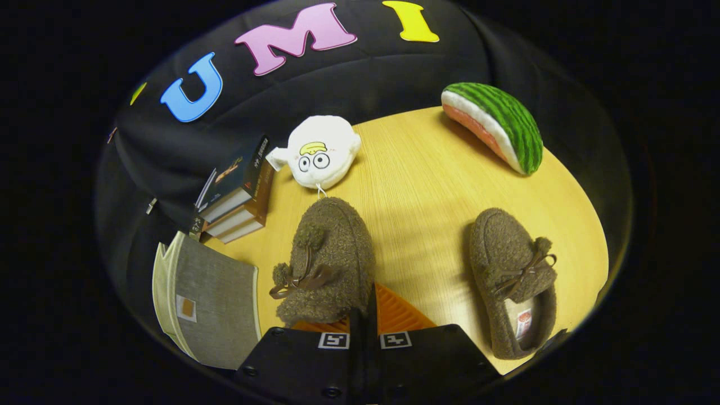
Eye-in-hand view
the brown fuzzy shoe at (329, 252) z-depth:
5.2in
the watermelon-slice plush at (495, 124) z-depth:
8.6in
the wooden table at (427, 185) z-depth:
12.0in
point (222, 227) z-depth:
12.6in
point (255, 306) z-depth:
9.6in
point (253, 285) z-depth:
10.6in
